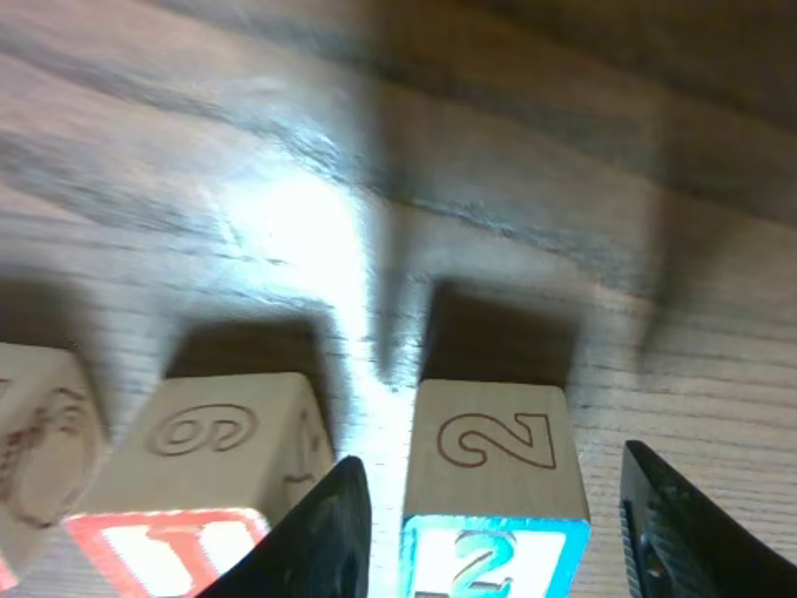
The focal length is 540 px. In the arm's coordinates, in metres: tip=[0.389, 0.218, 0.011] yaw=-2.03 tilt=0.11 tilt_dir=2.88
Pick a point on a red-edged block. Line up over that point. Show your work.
Red-edged block: at (161, 553)
Going straight down, the gripper lands at: (478, 493)
Gap right in the picture ≈ -0.051 m
Gap up in the picture ≈ -0.001 m
Picture right, in the arm's axes = (cos(yaw), sin(yaw)) = (cos(-2.03), sin(-2.03)) = (-0.443, -0.896)
Picture up, in the arm's axes = (-sin(yaw), cos(yaw)) = (0.896, -0.443)
Move = gap right · picture right + gap up · picture up = -0.051 · (-0.443, -0.896) + (-0.001) · (0.896, -0.443) = (0.022, 0.046) m
Goal = tip + move = (0.389, 0.218) + (0.022, 0.046) = (0.411, 0.264) m
Distance to move = √(0.022² + 0.046²) = 0.051 m
Lined up before the move (within 0.02 m)? 0.051 ≥ 0.02, so no
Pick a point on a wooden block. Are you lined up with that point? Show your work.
Wooden block: at (29, 434)
Going straight down, the gripper lands at: (478, 493)
Gap right in the picture ≈ -0.076 m
Gap up in the picture ≈ 0.013 m
Picture right, in the arm's axes = (cos(yaw), sin(yaw)) = (cos(-2.03), sin(-2.03)) = (-0.443, -0.896)
Picture up, in the arm's axes = (-sin(yaw), cos(yaw)) = (0.896, -0.443)
Move = gap right · picture right + gap up · picture up = -0.076 · (-0.443, -0.896) + 0.013 · (0.896, -0.443) = (0.045, 0.062) m
Goal = tip + move = (0.389, 0.218) + (0.045, 0.062) = (0.434, 0.280) m
Distance to move = √(0.045² + 0.062²) = 0.077 m
Lined up (within 0.02 m)? 0.077 ≥ 0.02, so no
